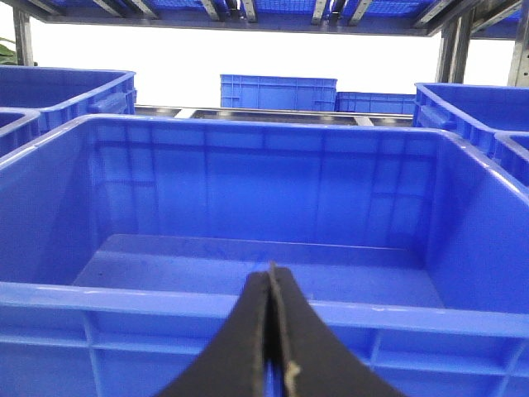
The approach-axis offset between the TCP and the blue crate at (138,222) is 38 cm.
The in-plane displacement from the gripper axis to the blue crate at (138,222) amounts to 17 cm left and 16 cm down.
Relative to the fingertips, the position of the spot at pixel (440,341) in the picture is lower.
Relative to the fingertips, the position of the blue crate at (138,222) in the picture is higher.
